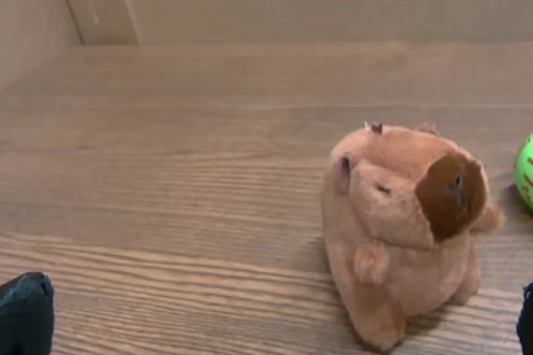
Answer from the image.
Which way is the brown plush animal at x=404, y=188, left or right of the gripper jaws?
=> right
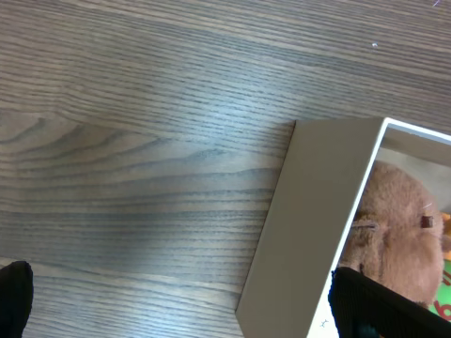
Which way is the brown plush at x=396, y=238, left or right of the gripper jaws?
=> right
